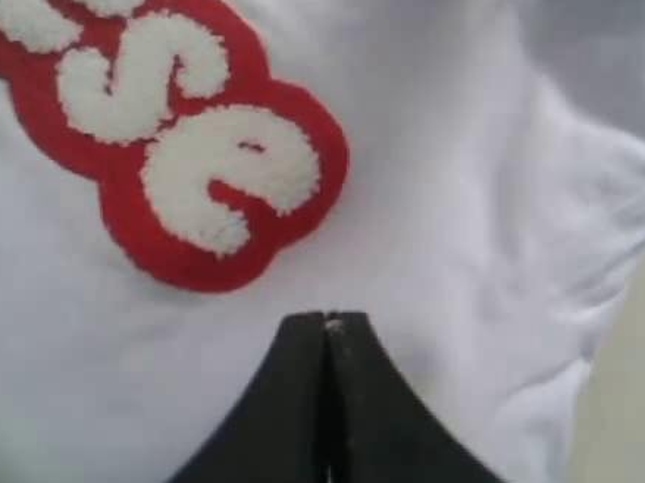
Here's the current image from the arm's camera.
<question>Can you measure the spot at pixel (107,57) to the spot at pixel (115,169) in millimetres? No need to be exact. Digits only.</question>
<answer>26</answer>
<question>Give the depth of the spot at pixel (115,169) relative to the camera. Answer in millimetres. No need to be exact. Digits only.</question>
<answer>163</answer>
<question>which of the spot at pixel (350,376) and the spot at pixel (80,165) does the camera see from farther away</question>
<answer>spot at pixel (80,165)</answer>
<question>How far into the scene is the spot at pixel (275,59), counting from the camera in millimetres? No need to be exact. Digits only.</question>
<answer>177</answer>
<question>Estimate depth: the spot at pixel (31,47). Answer in millimetres. No need to be exact. Digits only.</question>
<answer>157</answer>
<question>Please compute the straight-line distance between the spot at pixel (275,59) and the spot at pixel (350,376). Answer in millimetres. No need to be exact. Digits only.</question>
<answer>104</answer>
